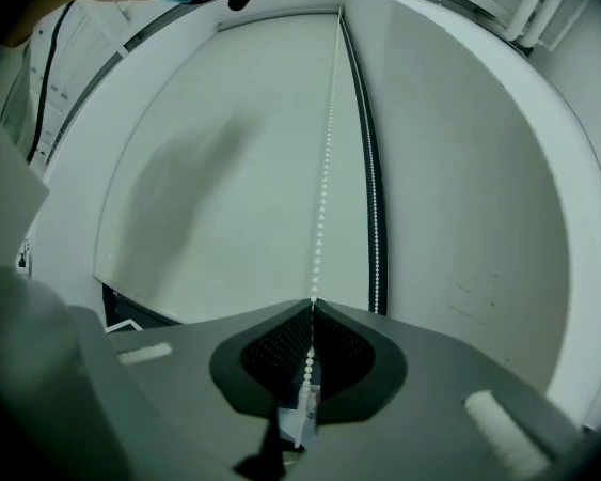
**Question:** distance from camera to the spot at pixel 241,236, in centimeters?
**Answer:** 24.5 cm

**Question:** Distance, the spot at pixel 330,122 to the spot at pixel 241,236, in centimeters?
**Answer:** 26.7 cm

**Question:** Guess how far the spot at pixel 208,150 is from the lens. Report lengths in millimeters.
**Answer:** 278 mm

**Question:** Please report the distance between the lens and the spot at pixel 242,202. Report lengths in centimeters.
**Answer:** 25.4 cm

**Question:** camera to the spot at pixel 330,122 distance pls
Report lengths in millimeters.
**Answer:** 263 mm

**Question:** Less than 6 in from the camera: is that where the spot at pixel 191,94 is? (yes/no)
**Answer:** no

